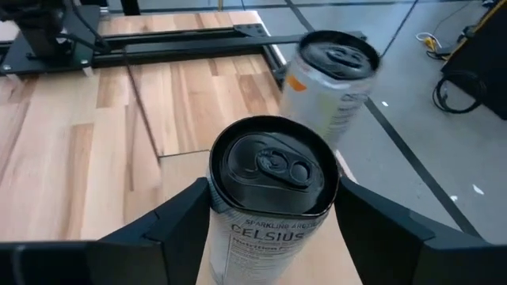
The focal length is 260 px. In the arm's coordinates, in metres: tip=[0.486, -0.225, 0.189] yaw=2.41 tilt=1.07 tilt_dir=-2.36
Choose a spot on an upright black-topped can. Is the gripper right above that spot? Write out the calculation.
Upright black-topped can: at (272, 171)
Going straight down, the gripper lands at: (276, 188)
Offset right in the picture ≈ -0.003 m
Offset up in the picture ≈ 0.003 m
Picture right, in the arm's axes = (cos(yaw), sin(yaw)) = (cos(2.41), sin(2.41)) = (-0.744, 0.668)
Picture up, in the arm's axes = (-sin(yaw), cos(yaw)) = (-0.668, -0.744)
Move = offset right * picture right + offset up * picture up = -0.003 * (-0.744, 0.668) + 0.003 * (-0.668, -0.744) = (0.000, -0.004) m
New position = tip + move = (0.486, -0.225) + (0.000, -0.004) = (0.486, -0.229) m
Distance to move = sqrt(0.000^2 + (-0.004)^2) = 0.004 m
Lined up (within 0.02 m)? 0.004 < 0.02, so yes
